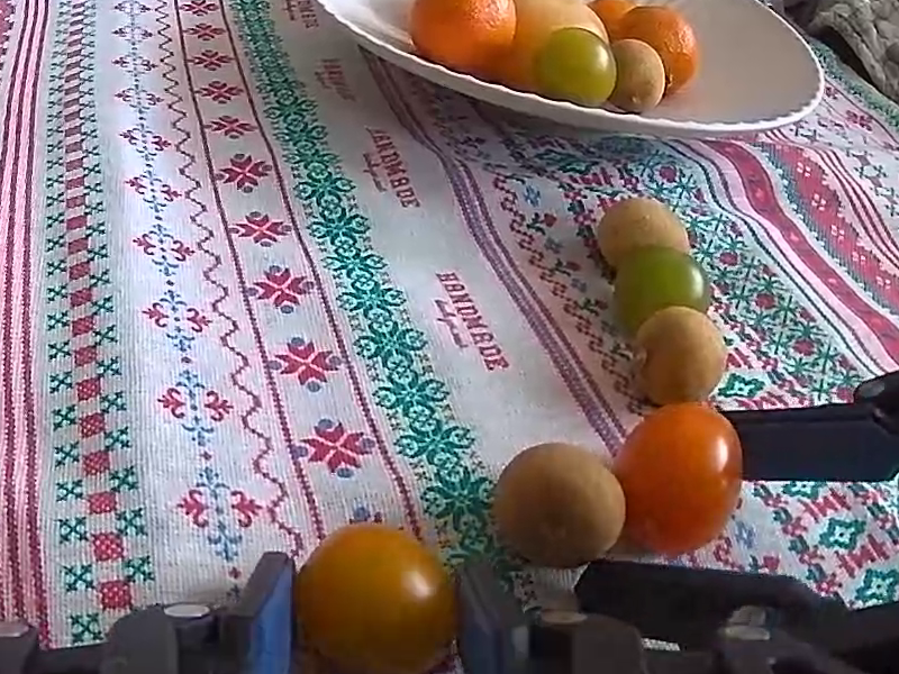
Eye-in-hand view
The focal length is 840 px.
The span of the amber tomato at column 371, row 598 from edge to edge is 3.0 cm.
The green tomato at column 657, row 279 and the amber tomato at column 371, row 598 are 13.2 cm apart.
